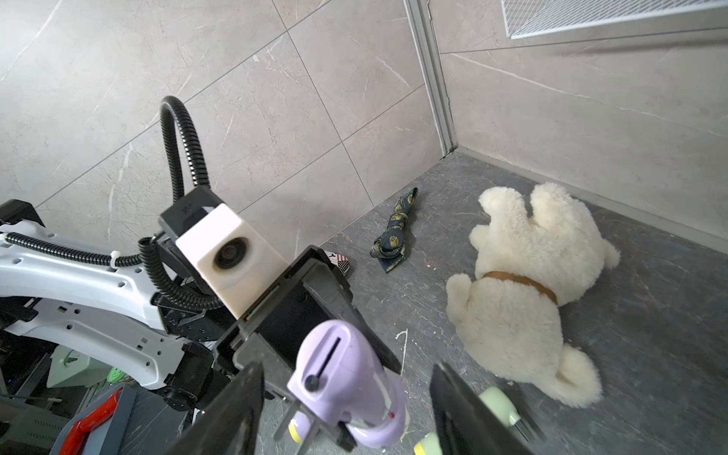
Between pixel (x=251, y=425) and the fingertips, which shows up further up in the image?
The fingertips.
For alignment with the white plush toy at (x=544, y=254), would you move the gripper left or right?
Right.
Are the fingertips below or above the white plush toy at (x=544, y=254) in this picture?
Below.
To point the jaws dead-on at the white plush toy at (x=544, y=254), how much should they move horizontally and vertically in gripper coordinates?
Right: 23.4 centimeters, then down: 7.8 centimeters.
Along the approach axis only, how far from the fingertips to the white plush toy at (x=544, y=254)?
20.3 centimeters.
